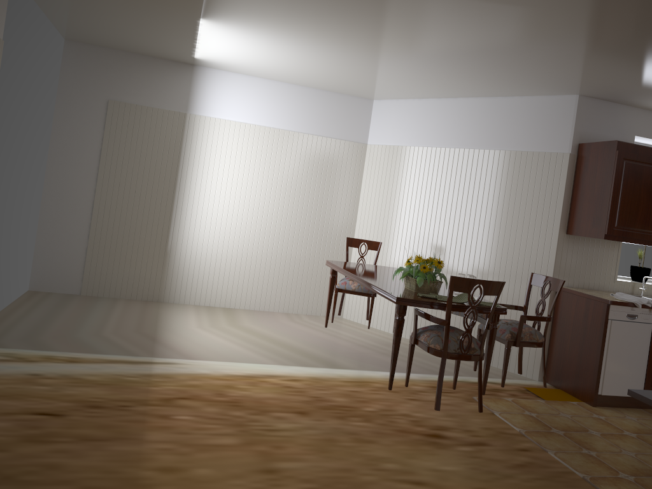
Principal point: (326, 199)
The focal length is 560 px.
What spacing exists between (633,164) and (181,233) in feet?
13.7

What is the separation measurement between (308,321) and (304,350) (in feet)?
3.78

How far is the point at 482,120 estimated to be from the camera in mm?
5354

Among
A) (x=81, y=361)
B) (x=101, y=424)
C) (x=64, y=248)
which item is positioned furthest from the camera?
(x=64, y=248)

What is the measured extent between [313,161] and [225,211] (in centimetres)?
109

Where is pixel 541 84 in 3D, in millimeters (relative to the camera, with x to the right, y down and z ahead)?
(1766, -943, 4611)

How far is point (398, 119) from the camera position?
19.8 feet

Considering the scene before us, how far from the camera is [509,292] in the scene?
5004mm

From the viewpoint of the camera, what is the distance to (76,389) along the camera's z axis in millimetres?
3186

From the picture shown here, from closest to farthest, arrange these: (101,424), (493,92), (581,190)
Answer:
(101,424)
(581,190)
(493,92)

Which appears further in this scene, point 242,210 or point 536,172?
point 242,210

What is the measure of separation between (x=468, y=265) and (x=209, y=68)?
326 cm

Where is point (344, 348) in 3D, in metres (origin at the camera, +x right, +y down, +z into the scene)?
(0.16, 1.31, 4.93)

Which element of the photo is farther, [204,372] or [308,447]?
[204,372]

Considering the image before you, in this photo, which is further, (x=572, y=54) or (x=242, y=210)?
(x=242, y=210)

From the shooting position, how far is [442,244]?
5507 millimetres

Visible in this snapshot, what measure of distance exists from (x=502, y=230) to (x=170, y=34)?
337 cm

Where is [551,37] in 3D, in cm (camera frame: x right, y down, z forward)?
(140, -100, 349)

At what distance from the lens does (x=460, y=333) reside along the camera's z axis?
128 inches

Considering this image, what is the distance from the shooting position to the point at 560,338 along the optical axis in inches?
183

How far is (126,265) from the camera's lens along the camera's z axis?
5.65m

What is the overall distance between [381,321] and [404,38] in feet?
10.2

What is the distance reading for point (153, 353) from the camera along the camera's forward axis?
159 inches
